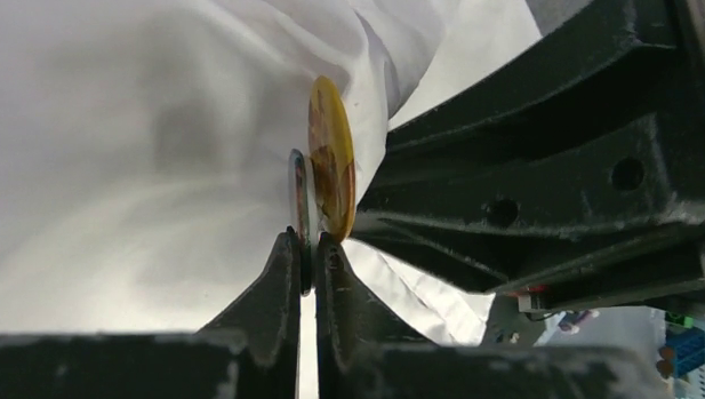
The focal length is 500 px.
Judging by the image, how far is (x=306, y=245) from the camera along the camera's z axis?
13.2 centimetres

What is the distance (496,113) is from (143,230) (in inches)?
5.50

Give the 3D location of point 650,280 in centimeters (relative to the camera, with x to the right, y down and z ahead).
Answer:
(8.0, 2.2, 13.9)

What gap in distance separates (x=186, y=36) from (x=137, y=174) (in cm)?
5.6

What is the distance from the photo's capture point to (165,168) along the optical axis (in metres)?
0.19

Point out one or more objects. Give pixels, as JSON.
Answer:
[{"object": "brooch", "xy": [330, 152]}]

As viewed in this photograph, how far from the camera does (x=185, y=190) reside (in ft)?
0.64

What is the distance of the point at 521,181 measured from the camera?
0.13 meters

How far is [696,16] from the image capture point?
0.12 meters

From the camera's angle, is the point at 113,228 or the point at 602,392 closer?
the point at 602,392

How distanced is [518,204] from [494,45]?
29.5 centimetres

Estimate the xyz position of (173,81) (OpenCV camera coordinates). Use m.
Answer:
(-0.068, -0.044, 0.180)

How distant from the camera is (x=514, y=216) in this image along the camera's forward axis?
13.4 centimetres

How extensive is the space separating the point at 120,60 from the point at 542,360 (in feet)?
0.58

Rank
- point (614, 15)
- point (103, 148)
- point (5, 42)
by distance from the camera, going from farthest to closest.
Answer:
point (103, 148) > point (5, 42) > point (614, 15)

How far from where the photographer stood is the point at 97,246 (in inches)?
7.30

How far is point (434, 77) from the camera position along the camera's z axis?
0.35 meters

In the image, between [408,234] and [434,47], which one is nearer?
[408,234]
